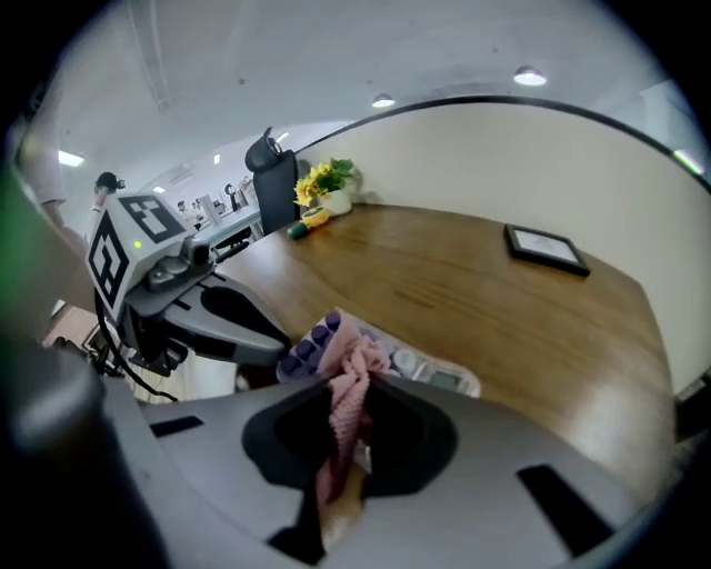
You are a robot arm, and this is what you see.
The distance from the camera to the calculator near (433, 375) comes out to 4.4in.
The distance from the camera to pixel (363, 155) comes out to 17.8in.
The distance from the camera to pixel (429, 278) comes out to 8.8in.
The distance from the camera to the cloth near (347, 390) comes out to 3.5in.
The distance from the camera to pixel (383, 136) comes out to 14.6in.
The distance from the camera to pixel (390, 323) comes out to 7.2in.
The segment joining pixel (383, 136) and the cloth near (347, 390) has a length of 22.3in.
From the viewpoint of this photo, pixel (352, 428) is 3.2in away.
